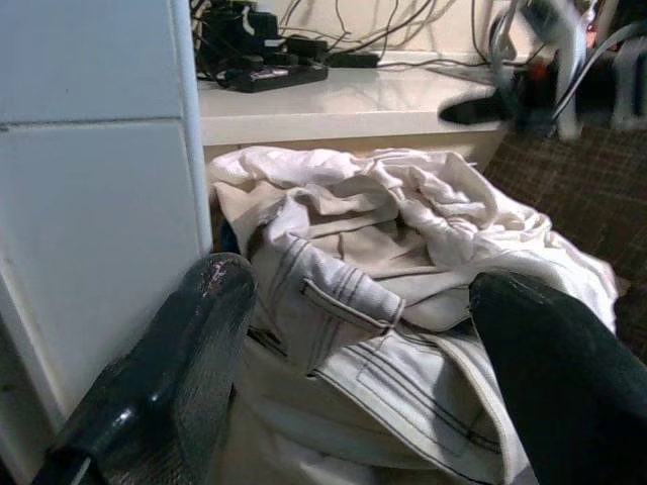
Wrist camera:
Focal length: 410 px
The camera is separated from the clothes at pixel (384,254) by 14 inches.
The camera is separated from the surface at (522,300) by 3 inches.
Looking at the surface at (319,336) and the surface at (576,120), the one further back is the surface at (576,120).
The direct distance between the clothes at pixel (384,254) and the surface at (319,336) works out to 4 inches.
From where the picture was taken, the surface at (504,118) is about 13 inches away.
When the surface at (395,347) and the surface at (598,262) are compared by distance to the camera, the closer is the surface at (395,347).
